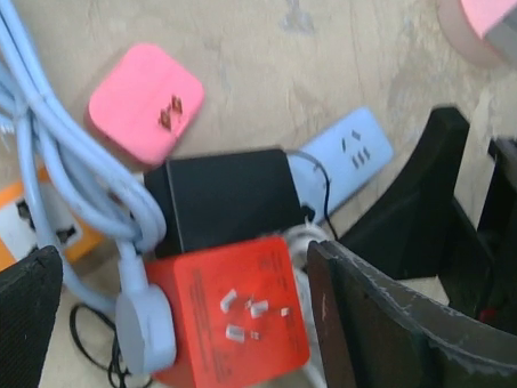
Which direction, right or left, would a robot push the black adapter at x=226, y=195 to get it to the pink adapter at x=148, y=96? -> left
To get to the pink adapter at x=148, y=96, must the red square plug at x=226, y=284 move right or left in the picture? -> left
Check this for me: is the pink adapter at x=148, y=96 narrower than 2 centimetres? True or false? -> false
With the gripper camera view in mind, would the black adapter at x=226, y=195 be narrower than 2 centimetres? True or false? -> false
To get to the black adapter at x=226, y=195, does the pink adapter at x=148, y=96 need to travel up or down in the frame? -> down
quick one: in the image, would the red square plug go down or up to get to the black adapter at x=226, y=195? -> up
